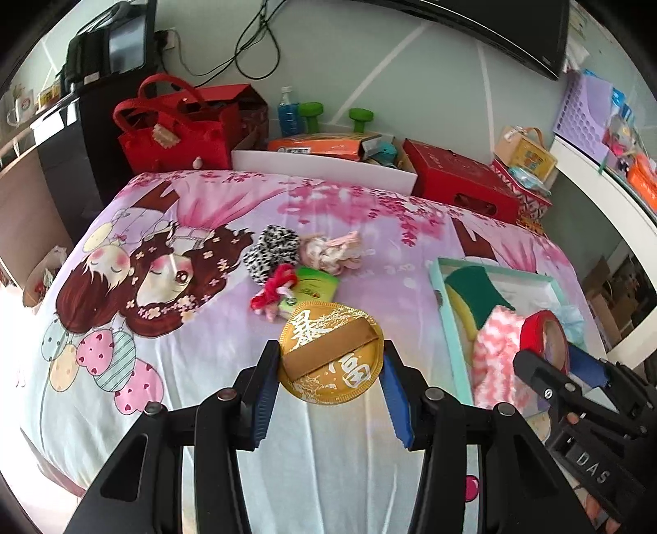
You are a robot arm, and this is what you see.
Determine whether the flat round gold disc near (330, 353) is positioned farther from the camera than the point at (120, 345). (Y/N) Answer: N
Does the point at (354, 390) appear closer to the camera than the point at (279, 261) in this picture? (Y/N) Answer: Y
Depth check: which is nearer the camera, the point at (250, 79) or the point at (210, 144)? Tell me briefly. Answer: The point at (210, 144) is the nearer one.
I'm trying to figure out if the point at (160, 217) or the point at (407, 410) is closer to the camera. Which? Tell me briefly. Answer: The closer one is the point at (407, 410).
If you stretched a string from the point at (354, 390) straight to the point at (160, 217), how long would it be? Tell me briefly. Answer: I'd say 40.0 cm.
